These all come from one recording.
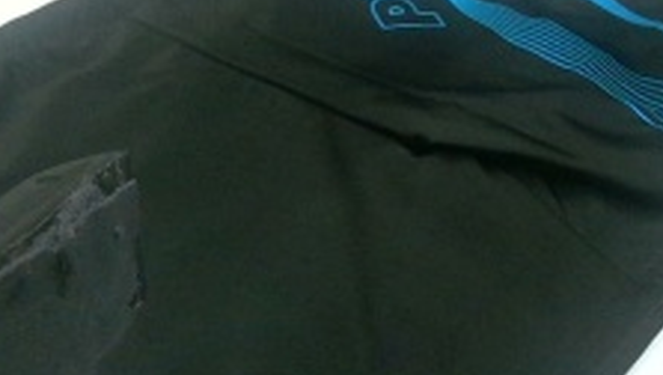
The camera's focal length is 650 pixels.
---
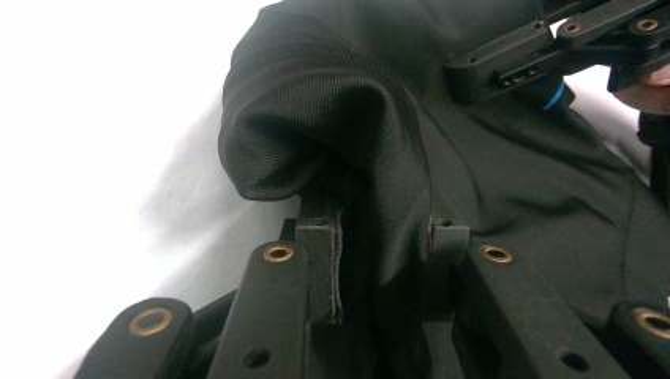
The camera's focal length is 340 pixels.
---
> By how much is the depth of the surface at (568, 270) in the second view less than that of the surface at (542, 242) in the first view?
3.3in
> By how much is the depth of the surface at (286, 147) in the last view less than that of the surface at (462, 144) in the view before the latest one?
7.3in
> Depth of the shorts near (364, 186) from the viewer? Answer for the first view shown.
10.5in
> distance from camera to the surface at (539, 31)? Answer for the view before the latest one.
13.3in
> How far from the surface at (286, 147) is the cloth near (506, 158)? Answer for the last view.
5.3in
